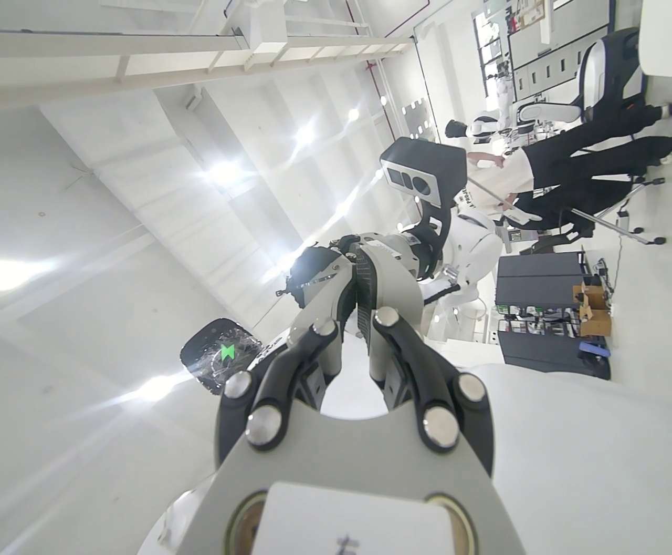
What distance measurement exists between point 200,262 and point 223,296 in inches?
34.02

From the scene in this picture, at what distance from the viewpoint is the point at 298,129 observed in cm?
579.4

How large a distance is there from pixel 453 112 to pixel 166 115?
6.678 meters

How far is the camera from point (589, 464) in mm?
189

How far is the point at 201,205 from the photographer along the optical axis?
4728mm

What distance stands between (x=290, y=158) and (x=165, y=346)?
15.526ft

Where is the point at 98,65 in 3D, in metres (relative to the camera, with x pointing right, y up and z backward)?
(-3.820, 2.871, -3.436)

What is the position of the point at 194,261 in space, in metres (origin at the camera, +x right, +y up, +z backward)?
(-3.255, -0.037, -4.685)

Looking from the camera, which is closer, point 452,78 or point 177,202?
point 177,202

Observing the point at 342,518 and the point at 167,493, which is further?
the point at 167,493

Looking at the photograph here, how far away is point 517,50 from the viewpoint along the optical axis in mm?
2545

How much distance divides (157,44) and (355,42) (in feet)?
13.929

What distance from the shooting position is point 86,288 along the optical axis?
3.858m

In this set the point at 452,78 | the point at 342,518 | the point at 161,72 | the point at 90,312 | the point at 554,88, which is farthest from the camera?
the point at 452,78

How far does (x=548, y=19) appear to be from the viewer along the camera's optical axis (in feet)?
5.814

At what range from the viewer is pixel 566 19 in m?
2.294

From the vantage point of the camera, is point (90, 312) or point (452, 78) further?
point (452, 78)

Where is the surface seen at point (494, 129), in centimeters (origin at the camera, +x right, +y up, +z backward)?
(140.8, 133.2, -238.4)

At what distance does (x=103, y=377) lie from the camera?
393.8cm

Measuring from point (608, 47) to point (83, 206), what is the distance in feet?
22.479

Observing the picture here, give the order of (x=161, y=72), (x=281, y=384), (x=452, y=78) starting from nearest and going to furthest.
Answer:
(x=281, y=384) → (x=161, y=72) → (x=452, y=78)

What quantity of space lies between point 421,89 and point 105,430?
10.042 m

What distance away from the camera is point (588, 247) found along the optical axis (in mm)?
4118
